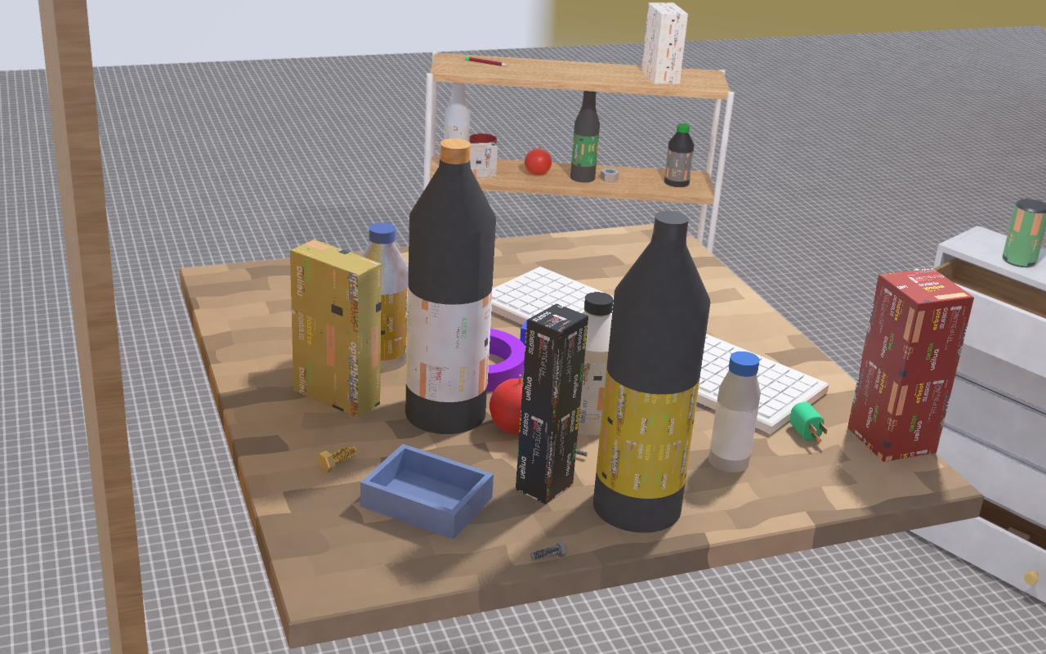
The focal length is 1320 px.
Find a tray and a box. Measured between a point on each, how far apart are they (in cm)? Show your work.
Tray: pixel (426, 490), depth ≈ 130.9 cm
Box: pixel (909, 363), depth ≈ 135.6 cm
Offset across the image ≈ 50.8 cm
Depth offset = 135.6 - 130.9 = 4.7 cm
Total distance = √(offset across the image² + depth offset²) = √(50.8² + 4.7²) = 51.0 cm
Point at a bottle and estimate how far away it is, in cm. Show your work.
Position in the image: (651, 383)
Edges: (606, 366), (700, 376)
Size in pixels = √((700 - 606)² + (376 - 366)²) = 95 px
Physical size ≈ 8.6 cm
Distance = focal length × physical size / size in pixels = 1320 × 8.6 / 95 = 119.5 cm
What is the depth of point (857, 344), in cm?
363.6
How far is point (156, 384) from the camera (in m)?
3.228
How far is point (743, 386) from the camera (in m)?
1.333
